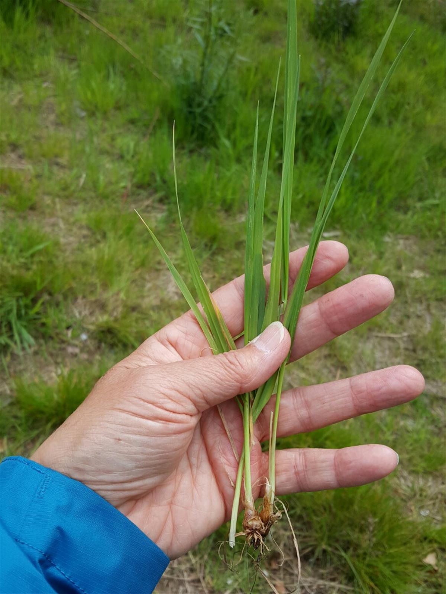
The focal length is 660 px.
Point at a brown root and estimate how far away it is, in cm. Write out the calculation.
Location: (259, 522)
Endpoints: (252, 546), (268, 485)
Size in the image = √((268 − 252)² + (546 − 485)²) = 63 px
True size ≈ 2.9 cm
Distance = focal length × true size ÷ size in the image = 660 × 2.9 ÷ 63 = 30.4 cm
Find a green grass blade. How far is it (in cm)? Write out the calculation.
Location: (312, 254)
Endpoints: (255, 420), (413, 34)
Size in the image = √((413 − 255)² + (420 − 34)²) = 417 px
True size ≈ 19.4 cm
Distance = focal length × true size ÷ size in the image = 660 × 19.4 ÷ 417 = 30.7 cm
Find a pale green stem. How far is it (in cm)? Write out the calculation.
Location: (274, 436)
Endpoints: (270, 503), (284, 362)
Size in the image = √((284 − 270)² + (503 − 362)²) = 142 px
True size ≈ 6.7 cm
Distance = focal length × true size ÷ size in the image = 660 × 6.7 ÷ 142 = 31.1 cm
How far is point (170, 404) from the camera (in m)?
0.291
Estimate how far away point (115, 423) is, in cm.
28.7
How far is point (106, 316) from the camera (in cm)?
41.6
